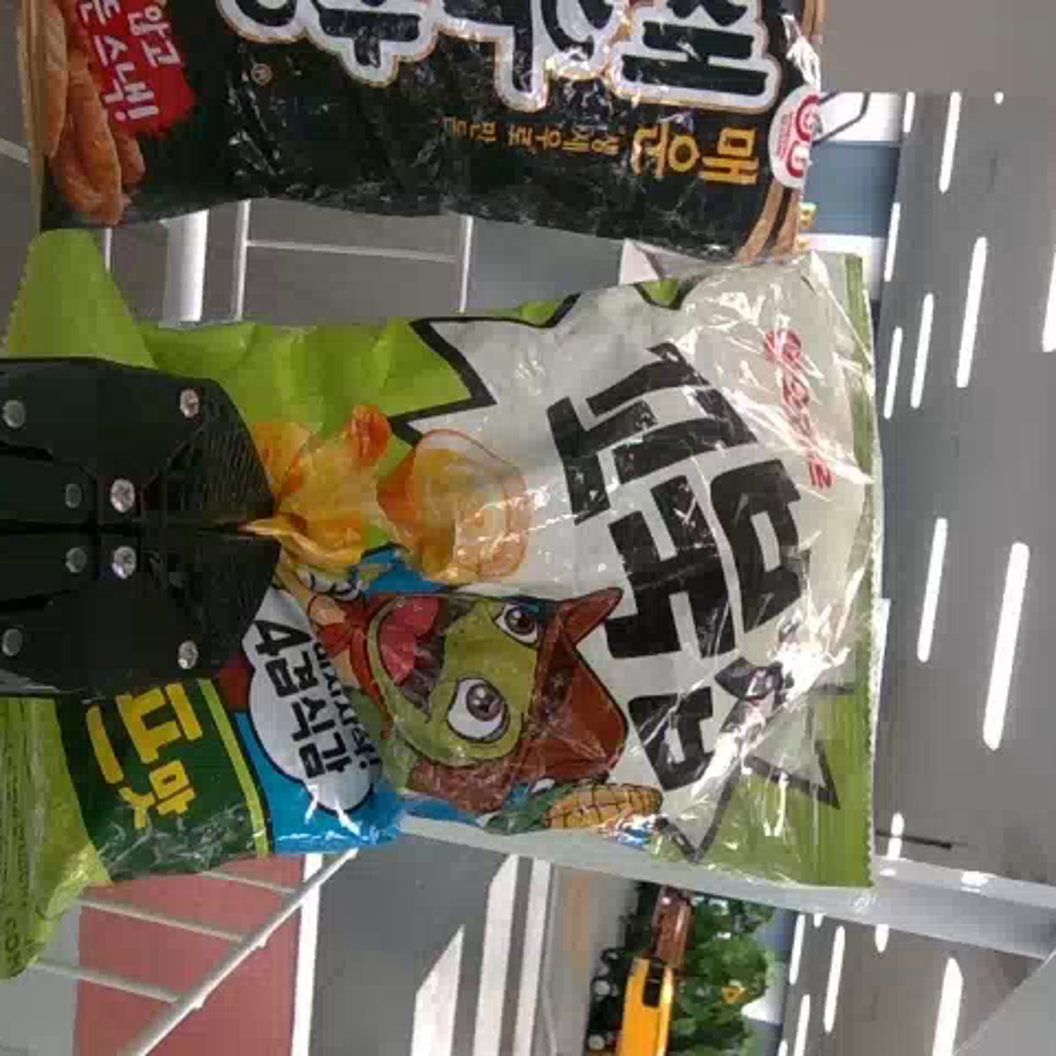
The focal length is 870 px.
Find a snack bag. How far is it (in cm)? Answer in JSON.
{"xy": [614, 119], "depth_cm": 21.7}
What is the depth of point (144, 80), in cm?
20.3
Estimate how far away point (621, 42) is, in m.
0.210
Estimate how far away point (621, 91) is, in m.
0.214
